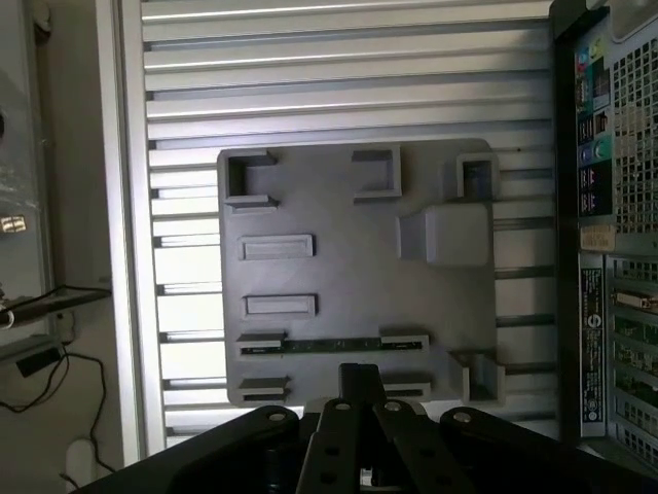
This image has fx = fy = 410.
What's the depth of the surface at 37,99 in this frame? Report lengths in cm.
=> 111.5
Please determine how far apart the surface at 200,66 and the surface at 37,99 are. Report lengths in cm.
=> 108.9
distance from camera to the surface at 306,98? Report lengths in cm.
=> 32.8
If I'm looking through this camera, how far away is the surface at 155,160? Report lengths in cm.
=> 33.3
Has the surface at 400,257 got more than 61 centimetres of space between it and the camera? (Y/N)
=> N
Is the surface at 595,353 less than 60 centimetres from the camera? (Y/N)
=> Y
